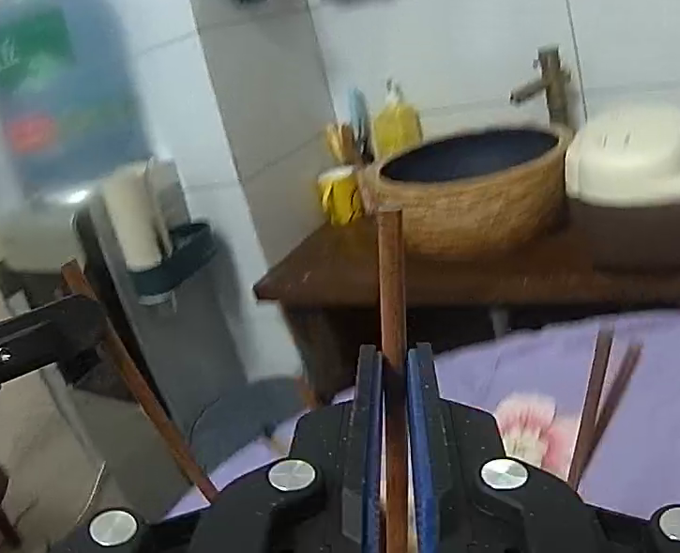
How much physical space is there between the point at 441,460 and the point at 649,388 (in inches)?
21.35

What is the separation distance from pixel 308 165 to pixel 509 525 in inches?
48.69

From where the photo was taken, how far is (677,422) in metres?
0.476

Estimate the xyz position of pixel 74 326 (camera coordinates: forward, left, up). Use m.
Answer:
(0.176, 0.088, -0.018)

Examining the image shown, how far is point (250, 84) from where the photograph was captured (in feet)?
3.599

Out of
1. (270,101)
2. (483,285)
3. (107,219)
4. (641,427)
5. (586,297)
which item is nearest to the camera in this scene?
(641,427)

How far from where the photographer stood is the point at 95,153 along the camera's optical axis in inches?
39.58

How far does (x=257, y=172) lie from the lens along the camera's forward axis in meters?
1.124

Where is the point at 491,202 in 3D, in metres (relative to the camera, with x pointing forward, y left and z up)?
(0.856, -0.231, 0.112)

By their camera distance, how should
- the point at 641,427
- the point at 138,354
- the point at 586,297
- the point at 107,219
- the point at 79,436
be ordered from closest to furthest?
the point at 641,427 → the point at 586,297 → the point at 107,219 → the point at 138,354 → the point at 79,436

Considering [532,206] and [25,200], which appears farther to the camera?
[25,200]

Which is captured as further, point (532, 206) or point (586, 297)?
point (532, 206)

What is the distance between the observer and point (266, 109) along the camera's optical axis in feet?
3.764

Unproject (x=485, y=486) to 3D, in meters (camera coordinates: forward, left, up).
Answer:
(0.079, -0.021, -0.031)

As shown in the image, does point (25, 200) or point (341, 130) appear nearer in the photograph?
point (25, 200)

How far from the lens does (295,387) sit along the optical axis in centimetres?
121.5

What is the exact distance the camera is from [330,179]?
4.135ft

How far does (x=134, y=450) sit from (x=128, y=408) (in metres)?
0.144

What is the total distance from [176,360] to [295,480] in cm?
112.4

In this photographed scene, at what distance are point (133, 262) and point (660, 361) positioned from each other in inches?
33.35

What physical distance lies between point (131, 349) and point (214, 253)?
0.252 meters

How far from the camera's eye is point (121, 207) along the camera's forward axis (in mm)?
944

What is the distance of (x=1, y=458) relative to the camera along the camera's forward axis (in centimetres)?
107.3
